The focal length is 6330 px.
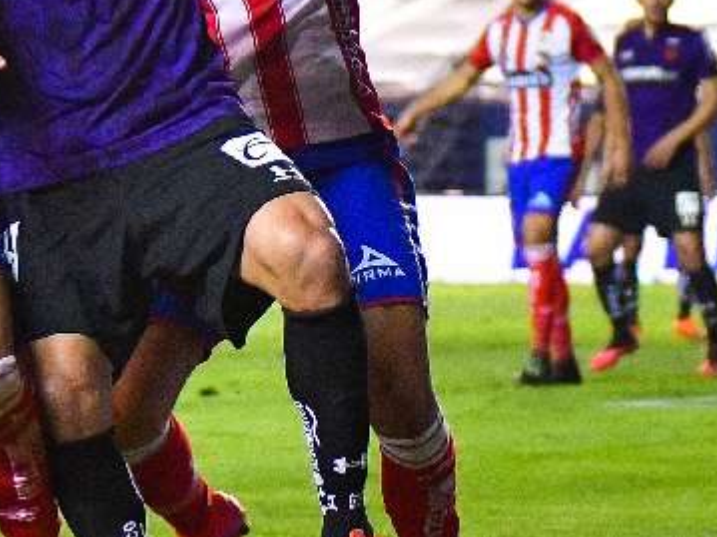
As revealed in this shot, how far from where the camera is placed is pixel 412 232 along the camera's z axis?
12289mm

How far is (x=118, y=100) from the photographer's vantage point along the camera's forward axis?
11028 millimetres

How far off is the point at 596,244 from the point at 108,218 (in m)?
20.6

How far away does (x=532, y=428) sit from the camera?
24.7 meters

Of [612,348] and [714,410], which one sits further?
[612,348]

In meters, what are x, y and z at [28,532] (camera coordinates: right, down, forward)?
(-0.59, 0.47, 11.38)

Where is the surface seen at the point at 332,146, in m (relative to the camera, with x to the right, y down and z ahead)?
(-0.05, -0.24, 12.33)

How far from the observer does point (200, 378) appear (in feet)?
101

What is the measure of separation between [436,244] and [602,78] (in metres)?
20.6

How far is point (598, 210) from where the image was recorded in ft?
105

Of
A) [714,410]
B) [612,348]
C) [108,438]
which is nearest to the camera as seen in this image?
[108,438]

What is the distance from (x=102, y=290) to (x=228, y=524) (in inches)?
91.9

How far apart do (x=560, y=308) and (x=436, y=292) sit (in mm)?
17647

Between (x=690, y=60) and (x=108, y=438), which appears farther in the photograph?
(x=690, y=60)

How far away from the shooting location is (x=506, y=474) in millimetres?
21083

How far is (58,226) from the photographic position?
11.1 m

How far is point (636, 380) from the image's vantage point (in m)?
30.1

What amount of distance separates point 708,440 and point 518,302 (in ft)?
67.9

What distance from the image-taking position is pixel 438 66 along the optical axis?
195 ft

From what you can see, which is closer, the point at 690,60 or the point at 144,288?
the point at 144,288

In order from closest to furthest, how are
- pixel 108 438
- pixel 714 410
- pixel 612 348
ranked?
pixel 108 438, pixel 714 410, pixel 612 348

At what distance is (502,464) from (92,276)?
35.8 ft

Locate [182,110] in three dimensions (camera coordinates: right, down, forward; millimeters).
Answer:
(-307, -276, 11056)
